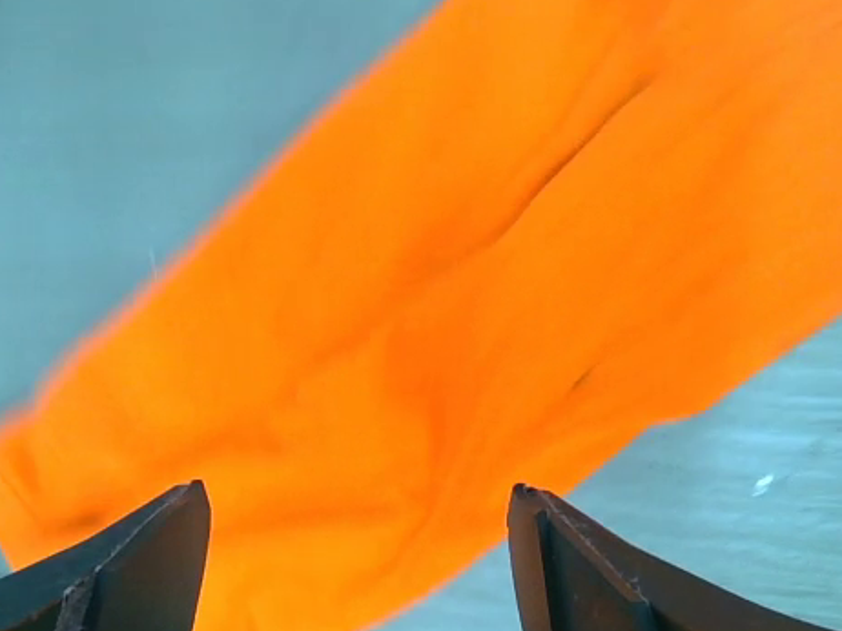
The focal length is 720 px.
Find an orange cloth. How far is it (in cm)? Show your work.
Position in the image: (480, 261)
Edge pixels: (355, 87), (604, 462)
Size in pixels = √((604 - 355)² + (462 - 87)²) = 450 px
Physical size ≈ 18.5 cm
Depth = focal length × physical size / size in pixels = 720 × 18.5 / 450 = 29.6 cm
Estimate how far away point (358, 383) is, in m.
0.311
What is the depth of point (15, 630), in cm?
7.6
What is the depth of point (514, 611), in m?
0.319
